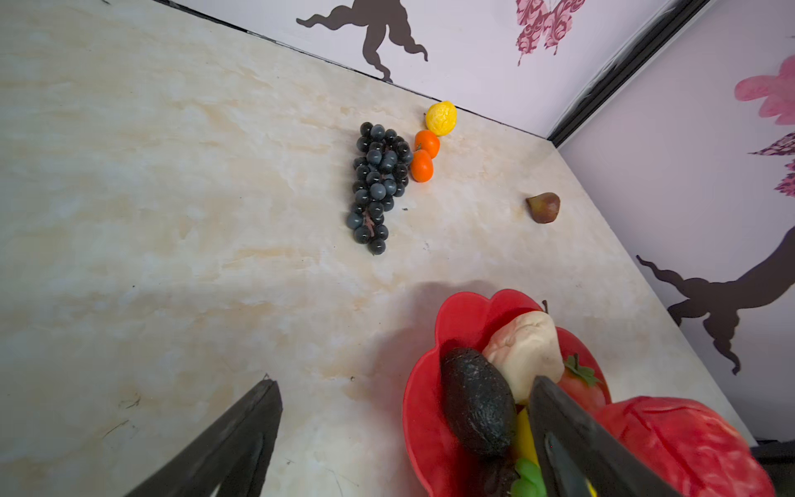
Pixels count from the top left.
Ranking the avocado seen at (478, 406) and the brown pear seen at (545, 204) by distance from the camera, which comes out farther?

The brown pear

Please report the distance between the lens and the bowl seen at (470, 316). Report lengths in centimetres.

28.2 cm

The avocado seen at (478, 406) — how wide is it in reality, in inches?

2.3 in

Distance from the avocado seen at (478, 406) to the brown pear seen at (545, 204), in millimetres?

377 mm

